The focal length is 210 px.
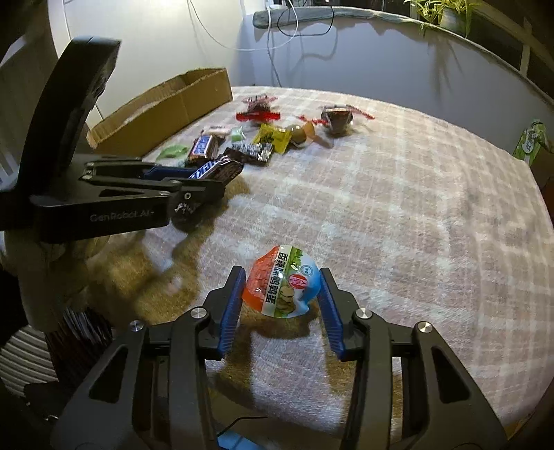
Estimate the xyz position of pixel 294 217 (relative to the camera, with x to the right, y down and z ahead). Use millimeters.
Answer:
(13, -1, 168)

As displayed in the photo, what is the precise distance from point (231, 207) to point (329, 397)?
6.34 inches

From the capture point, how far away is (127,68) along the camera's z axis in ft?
0.969

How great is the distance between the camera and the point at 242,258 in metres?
0.151

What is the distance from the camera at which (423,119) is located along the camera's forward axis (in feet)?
0.836

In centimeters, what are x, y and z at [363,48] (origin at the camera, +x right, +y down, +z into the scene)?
(28.1, -56.5, 49.7)

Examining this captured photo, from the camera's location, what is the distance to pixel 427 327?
0.062 metres

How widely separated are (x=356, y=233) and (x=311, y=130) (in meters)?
0.139

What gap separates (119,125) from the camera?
1.044ft

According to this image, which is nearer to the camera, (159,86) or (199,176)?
(199,176)

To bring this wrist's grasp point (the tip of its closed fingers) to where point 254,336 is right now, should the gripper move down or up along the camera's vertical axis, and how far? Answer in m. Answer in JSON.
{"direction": "down", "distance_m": 0.035}

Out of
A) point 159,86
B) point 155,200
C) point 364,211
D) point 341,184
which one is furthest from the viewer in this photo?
point 159,86

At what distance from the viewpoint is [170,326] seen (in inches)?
2.81

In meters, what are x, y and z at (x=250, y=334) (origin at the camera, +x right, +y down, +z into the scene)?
(-0.017, 0.071, 0.117)

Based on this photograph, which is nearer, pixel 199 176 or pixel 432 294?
pixel 432 294

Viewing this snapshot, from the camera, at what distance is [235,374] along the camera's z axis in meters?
0.101

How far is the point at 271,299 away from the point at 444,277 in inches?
5.02

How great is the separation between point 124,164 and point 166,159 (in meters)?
0.112

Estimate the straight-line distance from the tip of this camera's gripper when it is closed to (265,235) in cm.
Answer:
4.1

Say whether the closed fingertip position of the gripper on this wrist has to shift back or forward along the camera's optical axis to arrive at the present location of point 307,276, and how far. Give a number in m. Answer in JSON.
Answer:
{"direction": "back", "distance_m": 0.021}

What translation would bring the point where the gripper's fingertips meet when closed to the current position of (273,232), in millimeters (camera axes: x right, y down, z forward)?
(-5, -27, 32)

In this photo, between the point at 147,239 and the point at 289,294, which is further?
the point at 147,239

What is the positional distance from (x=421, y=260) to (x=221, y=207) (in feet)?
0.556

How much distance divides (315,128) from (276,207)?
13.5 centimetres

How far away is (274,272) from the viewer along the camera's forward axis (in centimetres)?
10.8

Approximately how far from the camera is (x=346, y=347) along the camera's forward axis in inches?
2.49

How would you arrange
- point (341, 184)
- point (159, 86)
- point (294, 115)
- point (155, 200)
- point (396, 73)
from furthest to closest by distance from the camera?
1. point (396, 73)
2. point (159, 86)
3. point (294, 115)
4. point (341, 184)
5. point (155, 200)
